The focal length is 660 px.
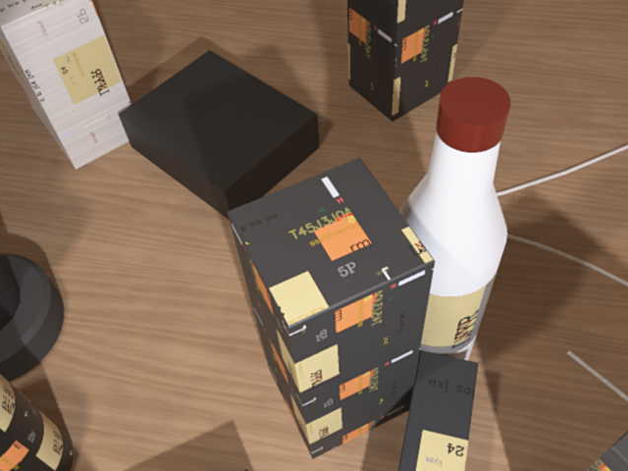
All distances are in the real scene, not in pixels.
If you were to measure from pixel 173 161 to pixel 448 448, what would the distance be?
0.32m

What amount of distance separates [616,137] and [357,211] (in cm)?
36.4

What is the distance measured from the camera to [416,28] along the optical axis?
531 mm

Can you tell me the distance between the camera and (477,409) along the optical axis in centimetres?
44.1

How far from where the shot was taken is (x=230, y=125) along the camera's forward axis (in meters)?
0.55

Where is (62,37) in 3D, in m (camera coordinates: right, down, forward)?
(-0.190, -0.150, 0.497)

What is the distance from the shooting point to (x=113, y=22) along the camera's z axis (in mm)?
710

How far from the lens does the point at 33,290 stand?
0.47 meters

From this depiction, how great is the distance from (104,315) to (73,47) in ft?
0.68

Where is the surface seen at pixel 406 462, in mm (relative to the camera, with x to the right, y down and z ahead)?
(53, 130, 379)

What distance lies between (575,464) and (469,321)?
121 mm

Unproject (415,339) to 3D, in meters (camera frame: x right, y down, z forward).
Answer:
(0.054, 0.055, 0.352)

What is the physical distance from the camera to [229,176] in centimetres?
51.6

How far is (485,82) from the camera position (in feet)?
0.95

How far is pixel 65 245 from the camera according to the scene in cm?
53.9

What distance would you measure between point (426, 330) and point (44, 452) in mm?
240

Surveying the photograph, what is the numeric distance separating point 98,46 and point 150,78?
5.27 inches

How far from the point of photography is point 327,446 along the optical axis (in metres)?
0.42
